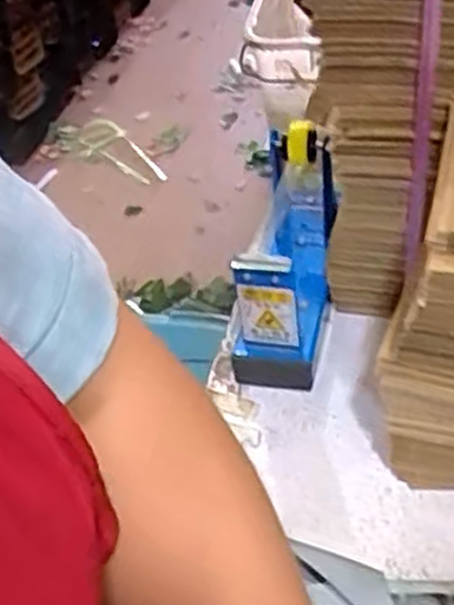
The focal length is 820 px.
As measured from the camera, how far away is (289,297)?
56.0cm

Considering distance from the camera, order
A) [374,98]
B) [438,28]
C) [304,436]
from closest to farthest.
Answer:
[438,28] < [374,98] < [304,436]

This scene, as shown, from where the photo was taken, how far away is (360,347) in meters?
0.633

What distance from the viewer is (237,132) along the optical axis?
2494mm

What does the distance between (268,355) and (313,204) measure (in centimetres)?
17.4

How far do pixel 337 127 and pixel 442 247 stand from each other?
0.540ft

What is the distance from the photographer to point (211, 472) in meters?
0.309

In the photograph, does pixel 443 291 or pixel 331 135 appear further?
pixel 331 135

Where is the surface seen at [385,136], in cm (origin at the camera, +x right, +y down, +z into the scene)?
(10.4, -11.0, 52.9)

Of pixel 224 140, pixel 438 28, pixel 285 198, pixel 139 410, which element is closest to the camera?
pixel 139 410

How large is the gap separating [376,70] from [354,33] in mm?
28

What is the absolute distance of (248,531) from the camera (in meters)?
0.310

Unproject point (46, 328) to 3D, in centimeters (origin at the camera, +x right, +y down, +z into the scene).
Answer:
(-5.8, 0.8, 27.0)

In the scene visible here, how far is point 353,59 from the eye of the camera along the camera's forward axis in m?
0.503

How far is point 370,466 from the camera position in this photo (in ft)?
1.822

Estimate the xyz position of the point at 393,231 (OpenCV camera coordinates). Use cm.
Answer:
(12.1, -5.1, 58.5)

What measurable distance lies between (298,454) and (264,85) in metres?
1.864

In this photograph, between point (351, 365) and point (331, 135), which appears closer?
point (331, 135)

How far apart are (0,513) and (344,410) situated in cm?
41.8

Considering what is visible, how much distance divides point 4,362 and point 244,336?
0.381m

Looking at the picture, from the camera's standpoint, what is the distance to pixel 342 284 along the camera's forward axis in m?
0.644

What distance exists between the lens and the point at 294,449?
22.57 inches
